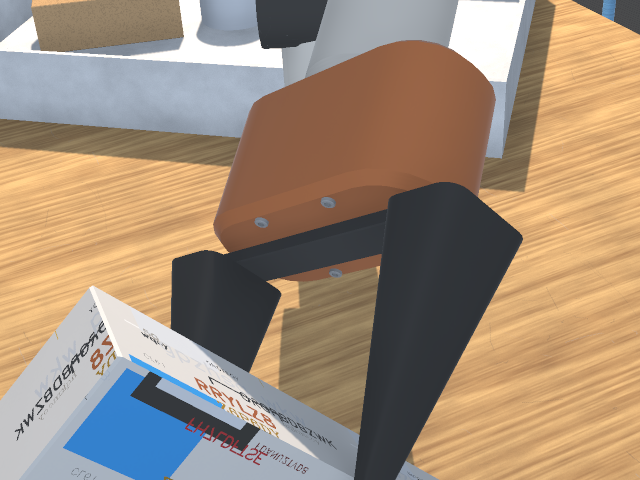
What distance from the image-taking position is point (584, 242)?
797 millimetres

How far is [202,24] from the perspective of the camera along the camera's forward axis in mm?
1192

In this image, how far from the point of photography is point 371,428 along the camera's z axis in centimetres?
29.1

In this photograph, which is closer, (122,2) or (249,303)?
(249,303)

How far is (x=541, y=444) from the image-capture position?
2.050ft

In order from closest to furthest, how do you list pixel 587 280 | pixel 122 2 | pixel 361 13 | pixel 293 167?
pixel 293 167 < pixel 361 13 < pixel 587 280 < pixel 122 2

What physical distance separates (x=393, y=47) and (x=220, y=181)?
565 mm

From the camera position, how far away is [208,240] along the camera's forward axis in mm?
827

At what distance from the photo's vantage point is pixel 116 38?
1.150 meters

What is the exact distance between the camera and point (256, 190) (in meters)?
0.365

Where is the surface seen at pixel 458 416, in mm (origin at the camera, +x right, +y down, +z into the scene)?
(88, 112, 648)

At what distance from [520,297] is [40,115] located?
1.733 feet

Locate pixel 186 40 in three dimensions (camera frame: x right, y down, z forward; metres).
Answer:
(-0.152, -0.227, 1.156)

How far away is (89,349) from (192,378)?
2.8 cm

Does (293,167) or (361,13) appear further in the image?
(361,13)

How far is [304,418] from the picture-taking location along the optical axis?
30.7cm

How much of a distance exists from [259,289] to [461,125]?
10.5 centimetres

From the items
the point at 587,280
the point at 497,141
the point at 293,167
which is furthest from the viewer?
the point at 497,141

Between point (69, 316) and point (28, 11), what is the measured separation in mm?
1044

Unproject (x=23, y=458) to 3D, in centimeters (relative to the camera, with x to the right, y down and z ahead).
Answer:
(-7.3, 5.4, 25.2)

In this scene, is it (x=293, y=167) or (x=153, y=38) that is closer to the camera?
(x=293, y=167)

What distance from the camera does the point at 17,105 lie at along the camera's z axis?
1.012 meters

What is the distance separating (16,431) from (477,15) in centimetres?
99.4
